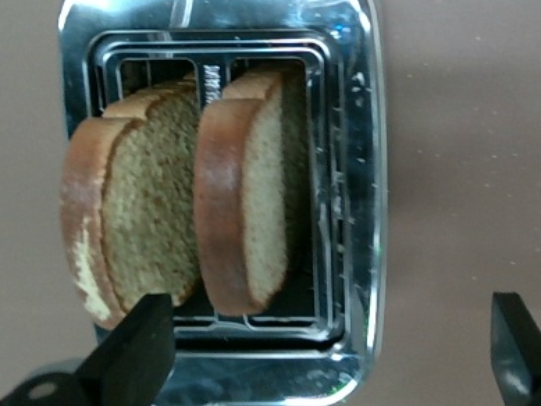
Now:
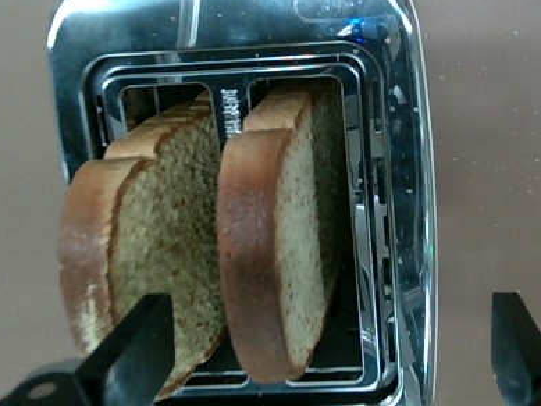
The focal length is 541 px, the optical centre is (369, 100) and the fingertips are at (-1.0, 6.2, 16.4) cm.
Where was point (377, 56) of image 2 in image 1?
[338, 43]
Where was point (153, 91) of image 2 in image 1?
[146, 67]
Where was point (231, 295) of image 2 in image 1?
[202, 231]
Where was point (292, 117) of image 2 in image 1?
[263, 90]
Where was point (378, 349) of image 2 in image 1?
[330, 302]
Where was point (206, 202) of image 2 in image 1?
[187, 166]
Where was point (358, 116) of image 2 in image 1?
[320, 94]
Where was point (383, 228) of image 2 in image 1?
[338, 193]
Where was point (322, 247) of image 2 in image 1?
[287, 210]
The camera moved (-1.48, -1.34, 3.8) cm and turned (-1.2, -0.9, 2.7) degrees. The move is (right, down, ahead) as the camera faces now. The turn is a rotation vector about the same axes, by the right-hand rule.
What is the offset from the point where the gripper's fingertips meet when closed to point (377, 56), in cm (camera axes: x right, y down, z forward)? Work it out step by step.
In image 1: (338, 43)
Lens distortion: small
Corrected for the turn = (338, 43) rotated by (1.2, 0.9, -2.7) degrees = (344, 33)
Shift in x = 344 − 377 = -33 px
Pixels from centre = 344 − 369 = -25 px
Depth = (focal length × move right − pixels from centre × move ahead) / shift = (541 × (-1.48) − (-25) × 3.8) / (-33) = (-800.68 − (-95)) / (-33) = -705.68 / (-33) = 21.4 cm
Right of the camera = (x − centre x) × depth / focal length = (377 − 369) × 21.4 / 541 = 0.3 cm
Down from the camera = (y − centre y) × depth / focal length = (56 − 100) × 21.4 / 541 = -1.7 cm
From the fingertips = (right, down, depth) − fingertips = (0.3, -1.7, 21.4) − (-1.0, 6.2, 16.4) = (1.3, -7.9, 5.0) cm
Between the fingers? no
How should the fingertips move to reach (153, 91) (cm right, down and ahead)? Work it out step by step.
In image 1: (146, 67)
Lens distortion: small
Corrected for the turn = (146, 67) rotated by (1.2, 0.9, -2.7) degrees = (154, 66)
Shift in y = 66 − 91 = -25 px
Pixels from centre = 66 − 100 = -34 px
Depth = (focal length × move down − pixels from centre × move ahead) / shift = (541 × (-1.34) − (-34) × 3.8) / (-25) = (-724.94 − (-129.2)) / (-25) = -595.74 / (-25) = 23.8 cm
Right of the camera = (x − centre x) × depth / focal length = (153 − 369) × 23.8 / 541 = -9.5 cm
Down from the camera = (y − centre y) × depth / focal length = (91 − 100) × 23.8 / 541 = -0.4 cm
From the fingertips = (right, down, depth) − fingertips = (-9.5, -0.4, 23.8) − (-1.0, 6.2, 16.4) = (-8.5, -6.6, 7.4) cm
Between the fingers? no
